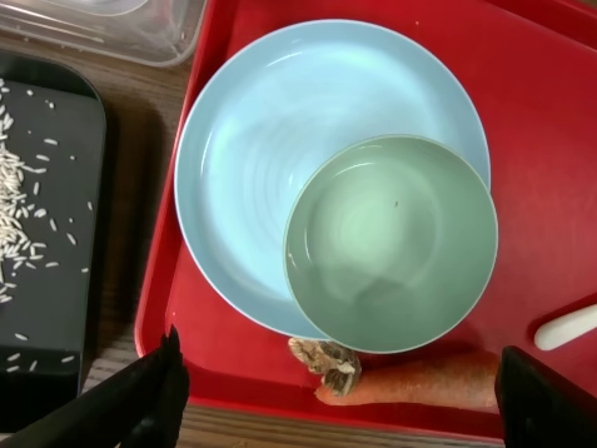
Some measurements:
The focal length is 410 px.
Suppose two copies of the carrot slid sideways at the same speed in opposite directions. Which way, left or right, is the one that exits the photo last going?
Left

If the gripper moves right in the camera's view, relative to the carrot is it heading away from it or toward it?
Toward it

